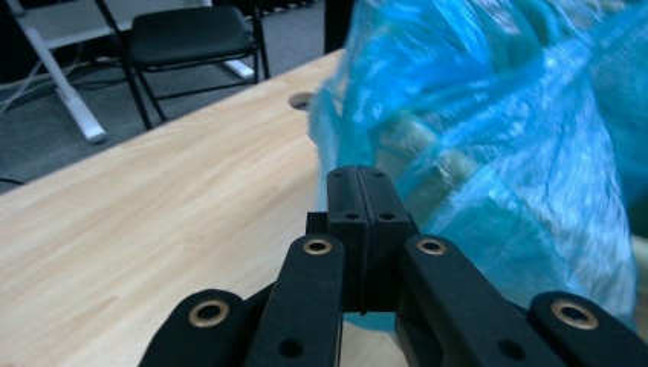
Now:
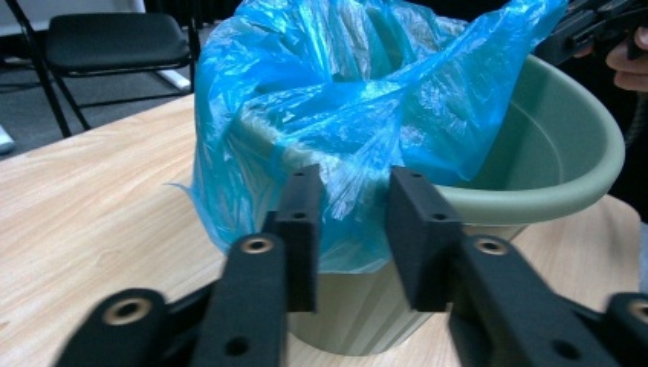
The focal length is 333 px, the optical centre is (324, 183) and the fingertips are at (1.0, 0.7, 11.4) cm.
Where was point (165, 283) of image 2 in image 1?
[245, 270]
